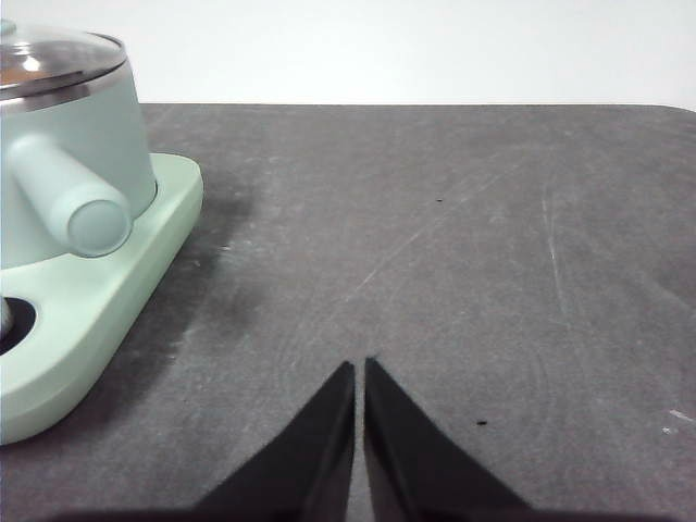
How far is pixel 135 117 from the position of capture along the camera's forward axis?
0.303 m

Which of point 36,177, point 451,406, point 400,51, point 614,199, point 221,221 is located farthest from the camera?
point 400,51

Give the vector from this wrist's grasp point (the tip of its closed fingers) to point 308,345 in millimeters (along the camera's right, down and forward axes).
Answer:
(-30, 22, 172)

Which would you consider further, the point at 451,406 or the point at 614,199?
the point at 614,199

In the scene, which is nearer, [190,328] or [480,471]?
[480,471]

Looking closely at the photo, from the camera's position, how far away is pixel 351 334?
30.2 centimetres

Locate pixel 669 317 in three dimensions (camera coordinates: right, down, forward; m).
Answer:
(0.200, 0.037, 0.315)

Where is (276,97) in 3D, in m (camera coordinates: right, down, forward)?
(-0.113, -0.228, 0.691)

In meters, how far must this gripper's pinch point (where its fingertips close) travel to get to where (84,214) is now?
0.137

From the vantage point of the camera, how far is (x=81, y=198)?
0.634 ft

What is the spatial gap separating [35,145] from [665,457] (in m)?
0.337

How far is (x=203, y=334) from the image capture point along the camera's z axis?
0.990 feet

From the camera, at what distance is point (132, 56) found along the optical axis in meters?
0.671

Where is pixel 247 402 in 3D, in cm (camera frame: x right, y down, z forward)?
(-5.8, 7.6, 25.8)

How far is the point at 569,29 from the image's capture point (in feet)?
2.060

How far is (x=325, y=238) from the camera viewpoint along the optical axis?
0.396 metres

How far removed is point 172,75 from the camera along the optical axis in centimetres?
68.2

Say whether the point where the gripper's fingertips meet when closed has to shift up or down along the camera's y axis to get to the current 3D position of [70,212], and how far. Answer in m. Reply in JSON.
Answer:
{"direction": "up", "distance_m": 0.048}

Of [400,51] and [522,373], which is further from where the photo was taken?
[400,51]

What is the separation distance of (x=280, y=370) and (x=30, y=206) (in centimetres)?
15.5

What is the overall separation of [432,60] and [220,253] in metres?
0.434

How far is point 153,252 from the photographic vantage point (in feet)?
0.959

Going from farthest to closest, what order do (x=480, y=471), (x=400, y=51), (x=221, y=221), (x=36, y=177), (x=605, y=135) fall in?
1. (x=400, y=51)
2. (x=605, y=135)
3. (x=221, y=221)
4. (x=36, y=177)
5. (x=480, y=471)

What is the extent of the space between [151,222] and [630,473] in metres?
0.293

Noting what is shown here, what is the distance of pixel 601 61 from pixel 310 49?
38.4cm

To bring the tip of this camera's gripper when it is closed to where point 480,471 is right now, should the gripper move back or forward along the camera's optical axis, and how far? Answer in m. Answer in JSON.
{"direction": "back", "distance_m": 0.049}

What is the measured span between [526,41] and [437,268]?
1.412 ft
